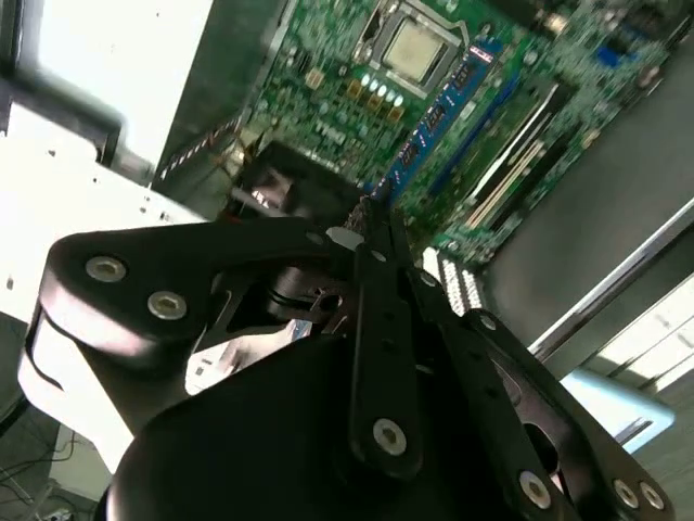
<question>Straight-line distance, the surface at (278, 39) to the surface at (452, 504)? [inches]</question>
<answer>13.2</answer>
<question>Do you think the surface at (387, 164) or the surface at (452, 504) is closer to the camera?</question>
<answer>surface at (452, 504)</answer>
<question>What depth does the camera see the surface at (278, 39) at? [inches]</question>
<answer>12.8</answer>
